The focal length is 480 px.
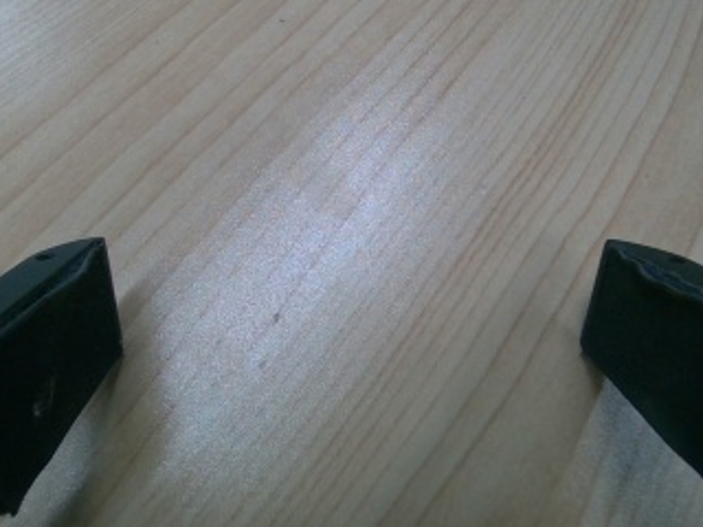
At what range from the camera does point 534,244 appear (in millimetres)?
109

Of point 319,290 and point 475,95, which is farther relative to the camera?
point 475,95

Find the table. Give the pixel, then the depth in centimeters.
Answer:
(350, 165), 11.4 centimeters

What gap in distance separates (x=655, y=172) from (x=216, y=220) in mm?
105

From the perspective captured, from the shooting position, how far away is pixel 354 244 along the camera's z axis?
0.11 m

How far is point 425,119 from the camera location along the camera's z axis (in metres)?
0.12

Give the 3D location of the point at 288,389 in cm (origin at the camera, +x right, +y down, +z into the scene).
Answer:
(-1.2, 2.5, 9.3)

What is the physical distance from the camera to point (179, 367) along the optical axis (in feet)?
0.30

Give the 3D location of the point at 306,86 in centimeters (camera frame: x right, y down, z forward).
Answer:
(-1.2, -4.5, 12.2)

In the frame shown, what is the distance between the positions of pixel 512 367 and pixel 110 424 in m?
0.08

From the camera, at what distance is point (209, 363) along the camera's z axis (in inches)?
3.68

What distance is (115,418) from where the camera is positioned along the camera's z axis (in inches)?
3.48

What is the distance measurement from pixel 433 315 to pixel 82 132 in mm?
94

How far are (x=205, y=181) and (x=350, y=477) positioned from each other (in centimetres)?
7.1

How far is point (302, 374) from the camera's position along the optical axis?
9.4 cm

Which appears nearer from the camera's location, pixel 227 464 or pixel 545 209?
pixel 227 464

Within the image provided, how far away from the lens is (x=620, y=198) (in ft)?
0.38
